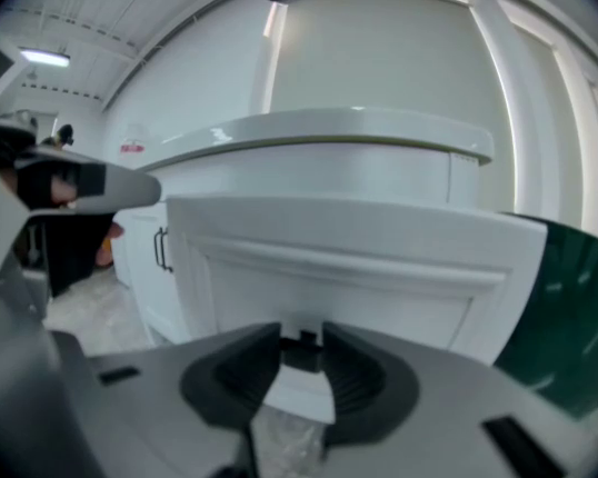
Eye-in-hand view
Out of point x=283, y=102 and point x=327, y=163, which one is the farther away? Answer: point x=283, y=102
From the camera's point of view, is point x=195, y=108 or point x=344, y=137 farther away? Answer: point x=195, y=108
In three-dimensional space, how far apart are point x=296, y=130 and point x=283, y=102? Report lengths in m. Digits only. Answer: 0.922
